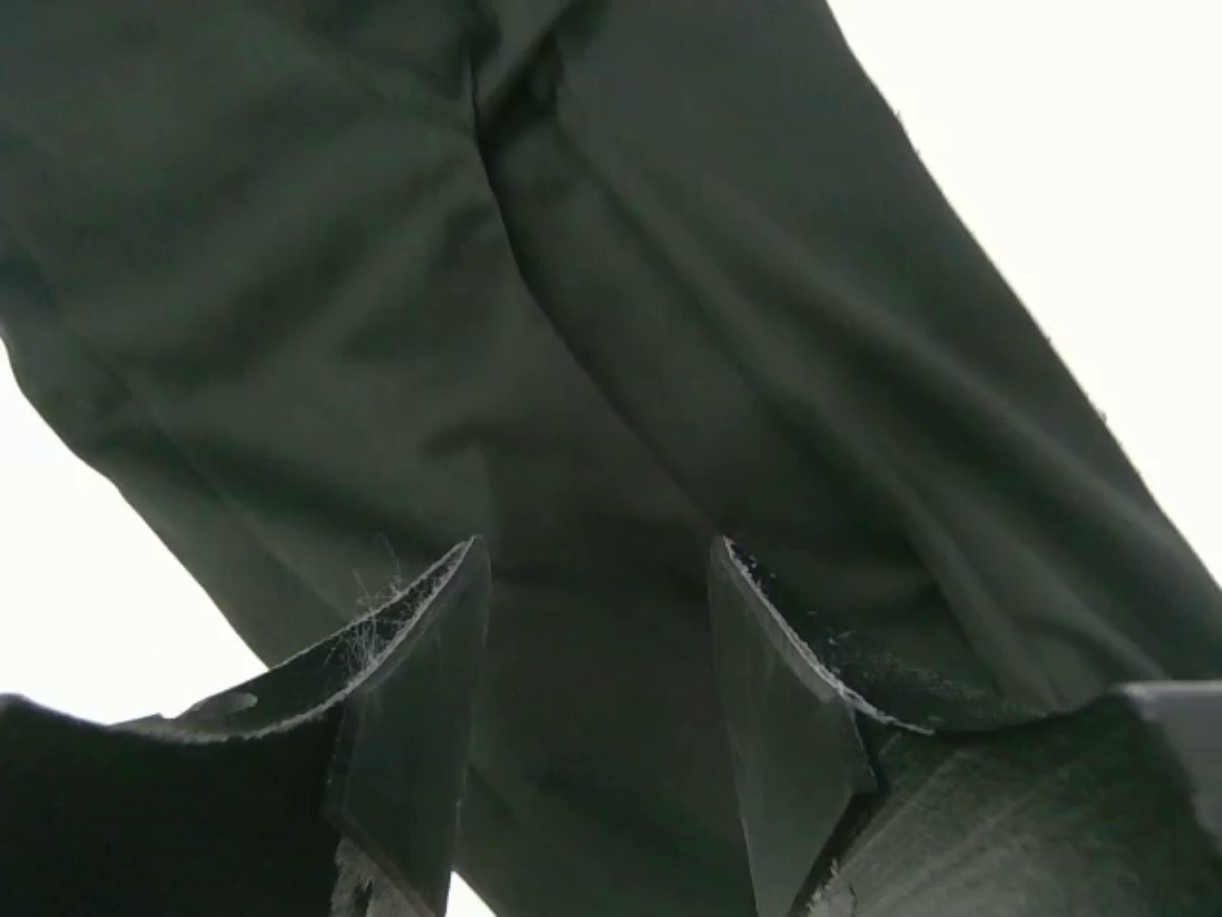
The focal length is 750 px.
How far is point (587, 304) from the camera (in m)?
0.198
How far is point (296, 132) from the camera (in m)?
0.183
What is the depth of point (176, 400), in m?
0.180
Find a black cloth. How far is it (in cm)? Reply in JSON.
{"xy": [592, 285], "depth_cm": 19.8}
